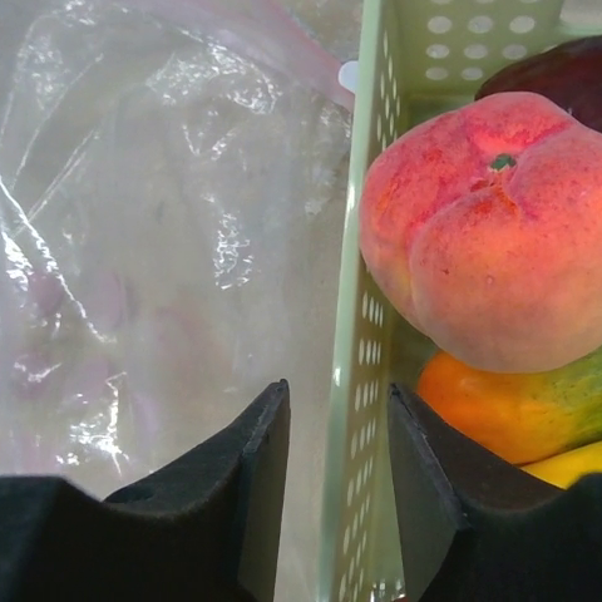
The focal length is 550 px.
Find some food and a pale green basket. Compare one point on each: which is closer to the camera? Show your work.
Food: at (513, 226), depth ~ 12.3 cm
Pale green basket: at (435, 43), depth ~ 20.5 cm
Compare the depths: 12.3 < 20.5
Answer: food
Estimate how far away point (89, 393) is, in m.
0.260
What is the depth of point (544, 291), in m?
0.124
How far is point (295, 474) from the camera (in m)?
0.243
